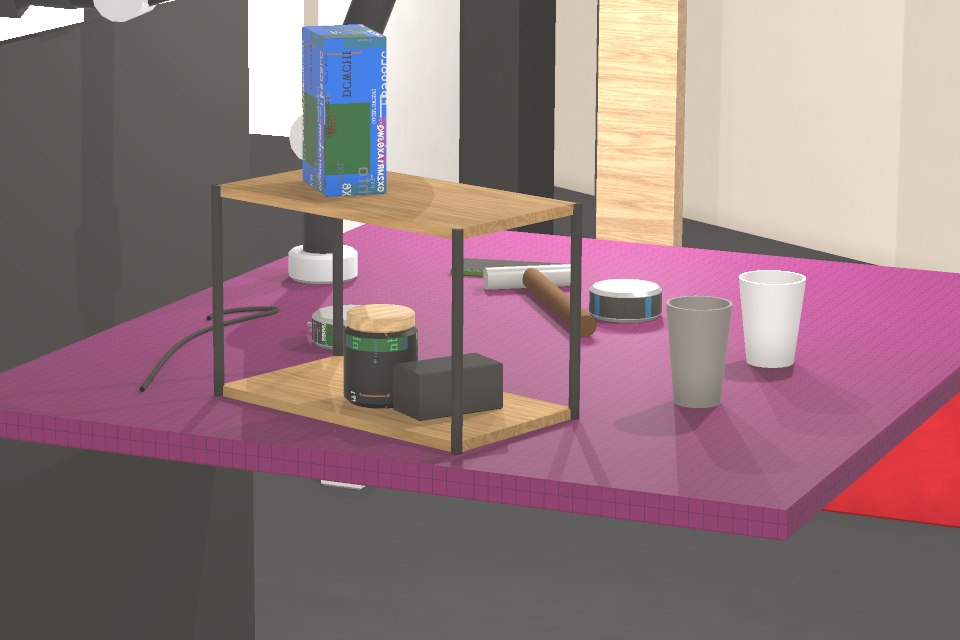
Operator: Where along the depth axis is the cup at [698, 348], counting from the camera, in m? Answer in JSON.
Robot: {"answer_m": 3.20}
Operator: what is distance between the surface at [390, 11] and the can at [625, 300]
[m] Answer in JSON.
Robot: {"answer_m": 0.47}
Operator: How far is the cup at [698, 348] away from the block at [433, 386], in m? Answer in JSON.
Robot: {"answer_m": 0.29}
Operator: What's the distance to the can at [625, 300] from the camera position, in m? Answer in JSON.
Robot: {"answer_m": 3.59}
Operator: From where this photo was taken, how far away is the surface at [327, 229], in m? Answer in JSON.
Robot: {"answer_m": 3.79}
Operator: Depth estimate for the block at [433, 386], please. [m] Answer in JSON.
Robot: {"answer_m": 3.12}
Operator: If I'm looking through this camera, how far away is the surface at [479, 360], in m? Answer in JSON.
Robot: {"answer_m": 3.17}
